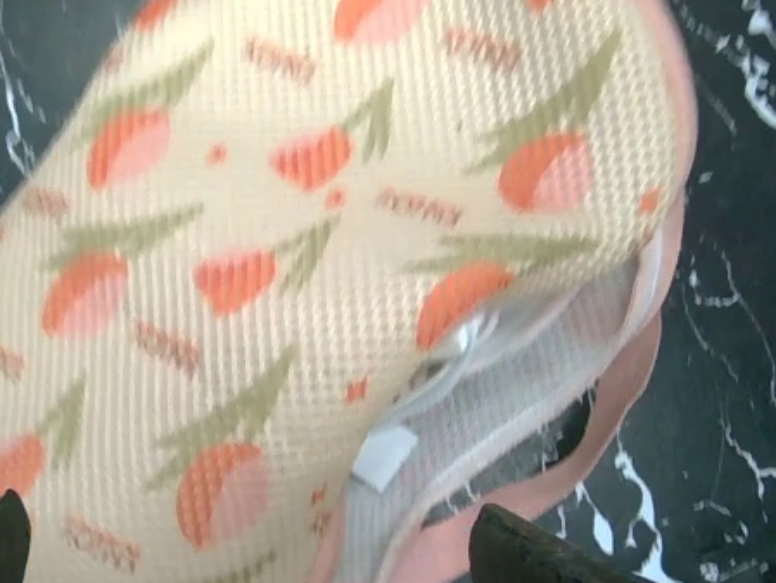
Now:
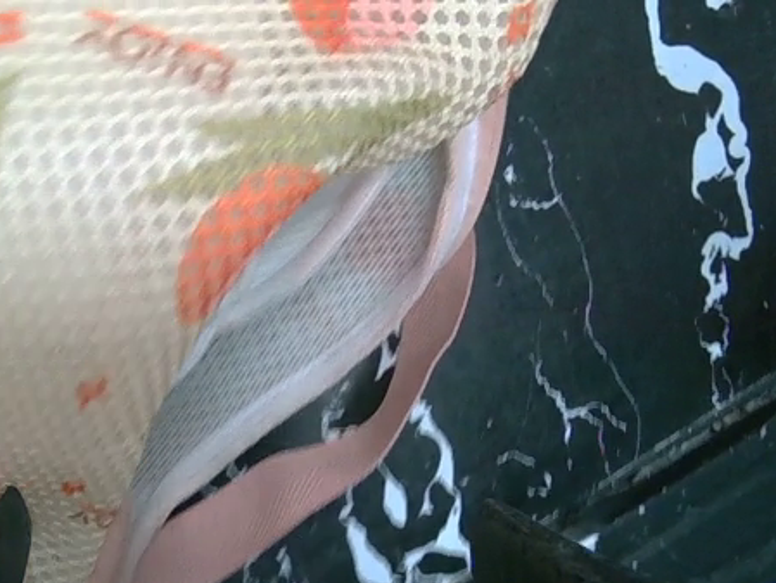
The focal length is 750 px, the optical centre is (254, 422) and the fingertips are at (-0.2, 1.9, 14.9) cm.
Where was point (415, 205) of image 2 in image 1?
[615, 289]
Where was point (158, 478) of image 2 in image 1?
[415, 489]
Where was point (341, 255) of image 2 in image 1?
[560, 325]
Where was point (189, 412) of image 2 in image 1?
[443, 441]
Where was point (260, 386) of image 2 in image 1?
[496, 423]
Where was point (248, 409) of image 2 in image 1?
[486, 440]
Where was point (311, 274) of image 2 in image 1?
[536, 338]
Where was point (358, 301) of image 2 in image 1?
[571, 361]
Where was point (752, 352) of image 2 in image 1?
out of view
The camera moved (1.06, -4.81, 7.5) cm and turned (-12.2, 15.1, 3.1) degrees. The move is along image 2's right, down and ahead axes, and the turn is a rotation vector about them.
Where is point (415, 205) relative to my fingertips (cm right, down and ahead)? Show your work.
Match in image 1: (615, 289)
Lens distortion: small
Corrected for the turn = (615, 289) rotated by (12.2, -15.1, -3.1) degrees = (397, 120)
Disparity in y = 120 - 205 = -85 px
Pixels from centre = 120 - 422 = -302 px
Depth = (focal length × move down - pixels from centre × move ahead) / disparity = (750 × (-4.81) - (-302) × 7.5) / (-85) = (-3607.5 - (-2265)) / (-85) = -1342.5 / (-85) = 15.8 cm
Right of the camera = (x - centre x) × depth / focal length = (415 - 254) × 15.8 / 750 = 3.4 cm
Down from the camera = (y - centre y) × depth / focal length = (205 - 422) × 15.8 / 750 = -4.6 cm
From the fingertips = (right, down, depth) - fingertips = (3.4, -4.6, 15.8) - (-0.2, 1.9, 14.9) = (3.6, -6.5, 0.9) cm
Would the fingertips close on that exact spot? no
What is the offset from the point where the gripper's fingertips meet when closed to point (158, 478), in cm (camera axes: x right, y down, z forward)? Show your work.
Match in image 1: (415, 489)
Lens distortion: small
Corrected for the turn = (415, 489) rotated by (12.2, -15.1, -3.1) degrees = (214, 325)
Disparity in y = 325 - 478 = -153 px
Pixels from centre = 325 - 422 = -97 px
Depth = (focal length × move down - pixels from centre × move ahead) / disparity = (750 × (-4.81) - (-97) × 7.5) / (-153) = (-3607.5 - (-727.5)) / (-153) = -2880 / (-153) = 18.8 cm
Right of the camera = (x - centre x) × depth / focal length = (158 - 254) × 18.8 / 750 = -2.4 cm
Down from the camera = (y - centre y) × depth / focal length = (478 - 422) × 18.8 / 750 = 1.4 cm
From the fingertips = (right, down, depth) - fingertips = (-2.4, 1.4, 18.8) - (-0.2, 1.9, 14.9) = (-2.2, -0.5, 3.9) cm
Would the fingertips close on that exact spot? no
